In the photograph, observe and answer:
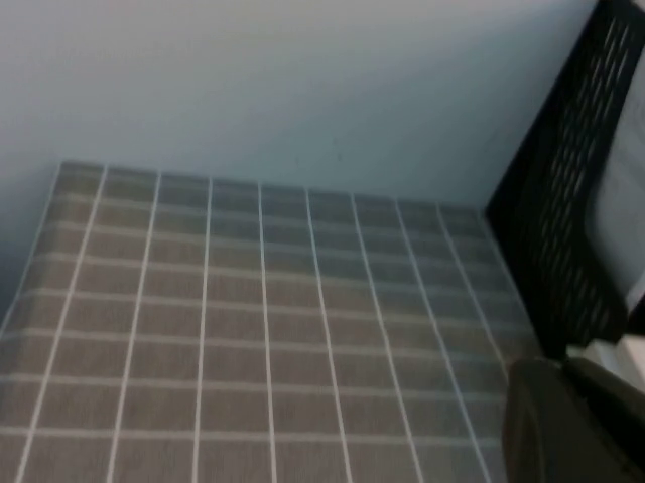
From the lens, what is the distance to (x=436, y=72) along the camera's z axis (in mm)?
584

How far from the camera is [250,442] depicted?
0.41m

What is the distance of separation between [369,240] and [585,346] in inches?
8.79

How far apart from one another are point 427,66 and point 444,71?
0.060 feet

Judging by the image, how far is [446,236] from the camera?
0.64 metres

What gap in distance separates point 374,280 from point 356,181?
140 millimetres

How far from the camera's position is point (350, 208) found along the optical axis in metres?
0.65

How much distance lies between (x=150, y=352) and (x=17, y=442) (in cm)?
10.4

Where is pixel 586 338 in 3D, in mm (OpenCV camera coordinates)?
(206, 69, 474)

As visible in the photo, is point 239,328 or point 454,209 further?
point 454,209

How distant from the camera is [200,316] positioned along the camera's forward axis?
48.5 cm

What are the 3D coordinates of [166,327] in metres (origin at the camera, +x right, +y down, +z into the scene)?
(-0.117, 0.060, 0.470)

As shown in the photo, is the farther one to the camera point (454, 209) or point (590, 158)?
point (454, 209)

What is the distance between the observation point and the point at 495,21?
556 mm

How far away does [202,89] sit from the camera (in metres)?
0.57

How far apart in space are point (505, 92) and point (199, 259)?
1.117 feet

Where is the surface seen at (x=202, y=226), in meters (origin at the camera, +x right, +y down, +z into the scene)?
(-0.110, -0.021, 0.574)

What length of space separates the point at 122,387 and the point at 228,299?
0.12 metres

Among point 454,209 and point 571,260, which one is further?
point 454,209

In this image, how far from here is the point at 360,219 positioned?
0.64 m

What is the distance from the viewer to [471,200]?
0.70 m
